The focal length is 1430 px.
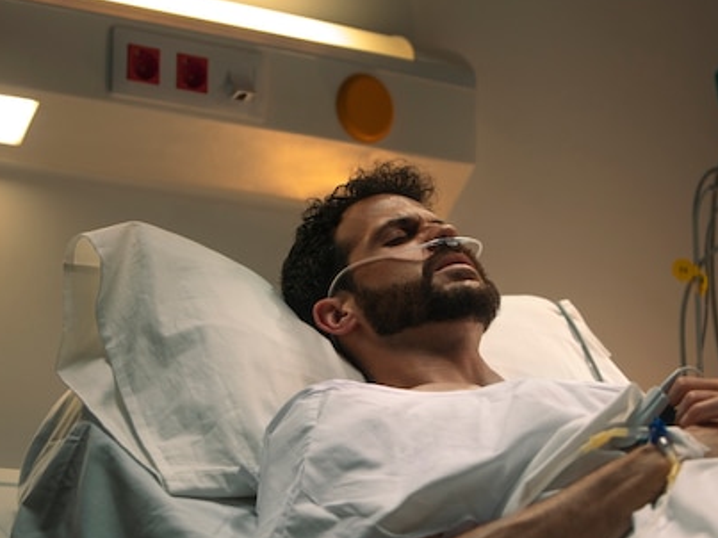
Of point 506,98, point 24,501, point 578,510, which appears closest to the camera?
point 578,510

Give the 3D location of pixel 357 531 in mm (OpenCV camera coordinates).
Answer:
(-2, 266, 1447)

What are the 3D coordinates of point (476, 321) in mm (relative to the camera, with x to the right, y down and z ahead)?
(176, 79, 2138)

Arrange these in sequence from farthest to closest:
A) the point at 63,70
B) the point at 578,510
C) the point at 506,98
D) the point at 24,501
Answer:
the point at 506,98, the point at 63,70, the point at 24,501, the point at 578,510

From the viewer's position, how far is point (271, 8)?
2644mm

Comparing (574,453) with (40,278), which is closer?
(574,453)

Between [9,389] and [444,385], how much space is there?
720mm

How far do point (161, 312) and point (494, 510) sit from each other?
2.07ft

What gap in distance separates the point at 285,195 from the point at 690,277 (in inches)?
28.5

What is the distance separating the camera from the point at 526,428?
5.07 ft

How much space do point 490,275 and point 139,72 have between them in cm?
82

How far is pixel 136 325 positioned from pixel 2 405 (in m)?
0.44

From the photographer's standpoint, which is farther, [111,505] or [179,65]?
[179,65]

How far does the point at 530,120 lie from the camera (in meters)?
2.88

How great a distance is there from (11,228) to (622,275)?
125cm

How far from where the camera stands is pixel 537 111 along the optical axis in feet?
9.51

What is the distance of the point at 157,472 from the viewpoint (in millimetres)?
1706

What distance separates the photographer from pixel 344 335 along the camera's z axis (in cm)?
218

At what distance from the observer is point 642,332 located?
2906 millimetres

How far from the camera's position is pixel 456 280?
2143 millimetres

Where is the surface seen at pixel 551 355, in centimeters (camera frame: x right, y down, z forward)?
(31, 14, 230)

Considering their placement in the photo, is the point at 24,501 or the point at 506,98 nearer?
the point at 24,501

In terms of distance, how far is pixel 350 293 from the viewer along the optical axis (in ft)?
7.26
